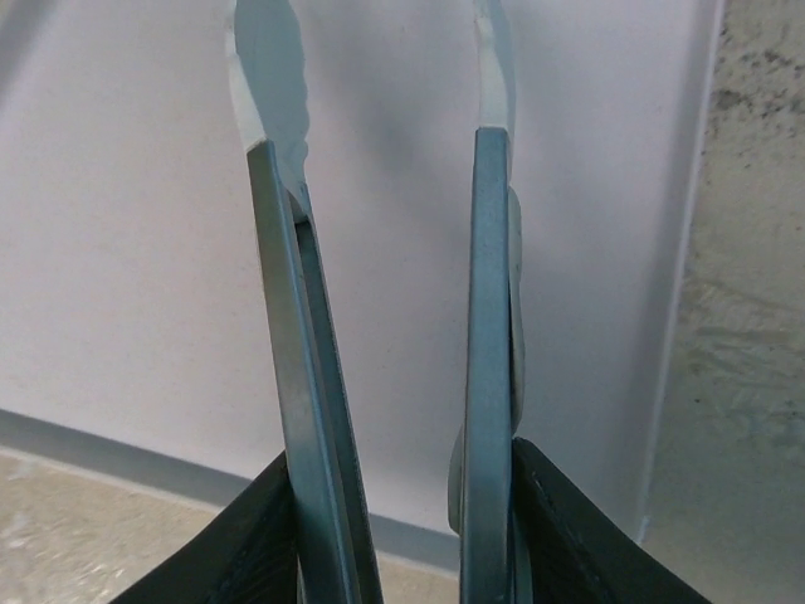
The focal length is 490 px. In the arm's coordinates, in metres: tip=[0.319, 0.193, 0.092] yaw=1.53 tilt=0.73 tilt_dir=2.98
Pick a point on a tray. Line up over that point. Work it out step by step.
Tray: at (127, 252)
Spot straight below the gripper: (388, 446)
Error right in the image: about -0.095 m
Error up in the image: about 0.068 m
Image right, in the arm's axes = (cos(yaw), sin(yaw)) = (cos(1.53), sin(1.53)) = (0.041, 0.999)
Image up, in the arm's axes = (-sin(yaw), cos(yaw)) = (-0.999, 0.041)
Move = error right * image right + error up * image up = -0.095 * (0.041, 0.999) + 0.068 * (-0.999, 0.041) = (-0.072, -0.092) m
Target = tip + move = (0.319, 0.193) + (-0.072, -0.092) = (0.247, 0.101) m
Length of the move = sqrt((-0.072)^2 + (-0.092)^2) = 0.117 m
Already lined up (within 0.02 m)? 0.117 >= 0.02, so no
